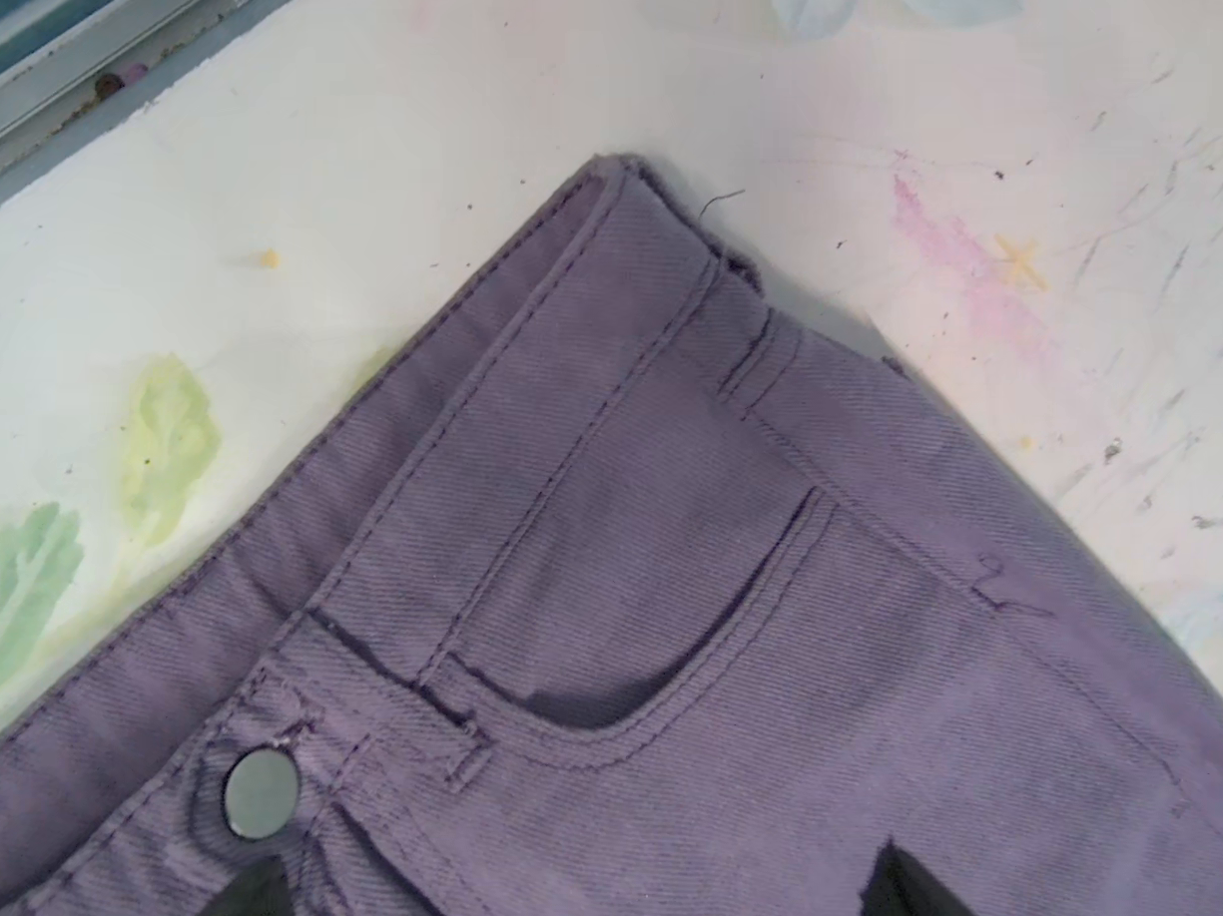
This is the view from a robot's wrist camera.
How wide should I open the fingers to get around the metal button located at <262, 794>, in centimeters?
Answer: 1.8 cm
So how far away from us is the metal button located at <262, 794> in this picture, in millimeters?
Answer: 165 mm
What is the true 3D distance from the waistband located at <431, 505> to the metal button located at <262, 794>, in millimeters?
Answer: 77 mm
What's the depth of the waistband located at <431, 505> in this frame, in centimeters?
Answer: 17.7 cm
